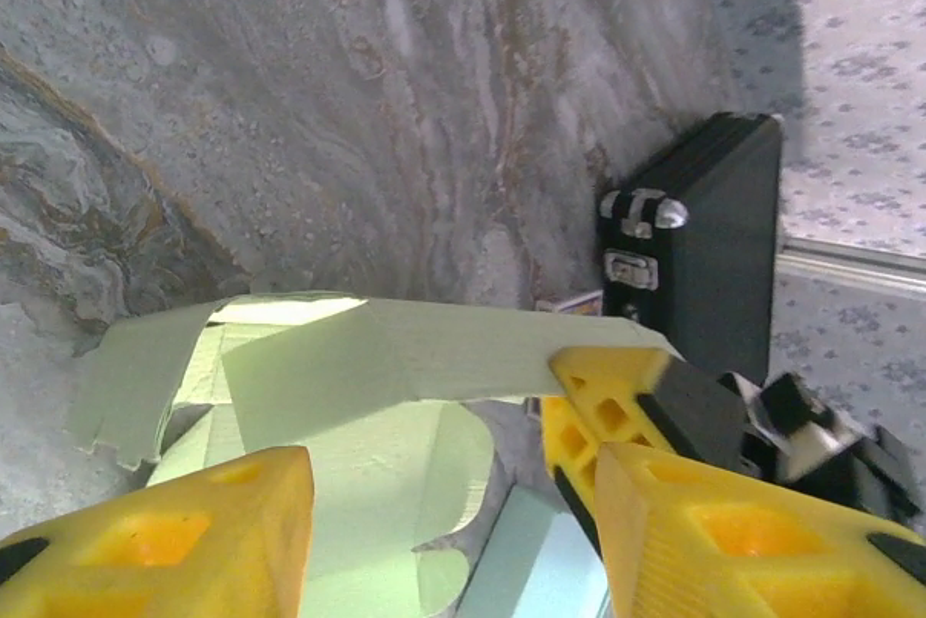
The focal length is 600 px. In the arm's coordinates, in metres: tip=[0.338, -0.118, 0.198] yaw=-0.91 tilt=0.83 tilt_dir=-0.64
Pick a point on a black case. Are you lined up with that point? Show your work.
Black case: pixel (689, 230)
Where the gripper would land if it went straight down: (179, 319)
Gap right in the image ≈ 0.352 m
Gap up in the image ≈ -0.032 m (as if seen from straight overhead; perspective puts the point's pixel above the landing spot)
Image right, in the arm's axes = (cos(yaw), sin(yaw)) = (cos(-0.91), sin(-0.91)) = (0.614, -0.790)
Image up, in the arm's axes = (-sin(yaw), cos(yaw)) = (0.790, 0.614)
Move = gap right × image right + gap up × image up = 0.352 × (0.614, -0.790) + (-0.032) × (0.790, 0.614) = (0.191, -0.298) m
New position = tip + move = (0.338, -0.118) + (0.191, -0.298) = (0.529, -0.416) m
Distance to move = √(0.191² + (-0.298)²) = 0.354 m
Lined up (within 0.02 m)? 0.354 ≥ 0.02, so no
